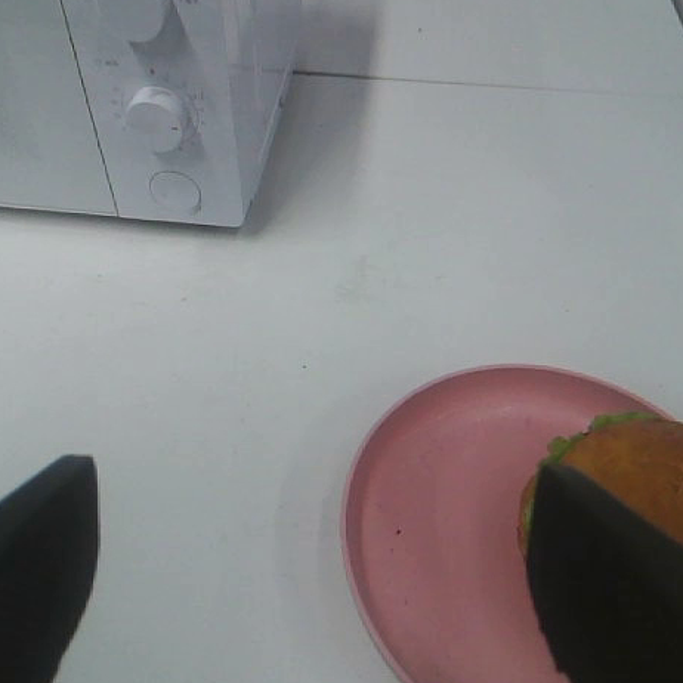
(1) Suppose you trimmed away the left half of the picture. Would most of the knob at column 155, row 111 remain?
Solution: no
(2) If this photo were printed as a transparency, would the knob appear on the left or right when viewed face-down?
Solution: right
